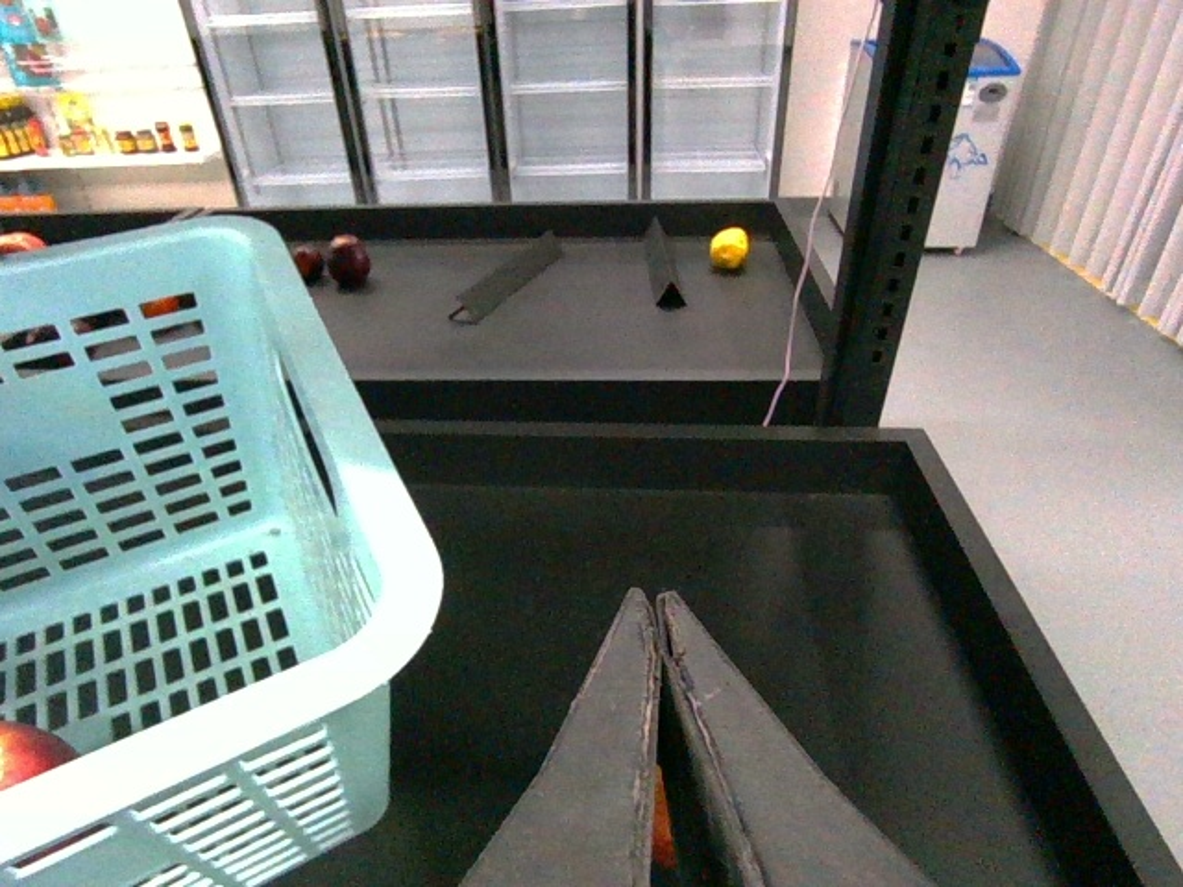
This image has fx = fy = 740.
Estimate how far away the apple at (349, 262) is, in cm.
126.1
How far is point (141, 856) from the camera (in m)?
0.217
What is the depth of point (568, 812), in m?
0.062
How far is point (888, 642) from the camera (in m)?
0.626
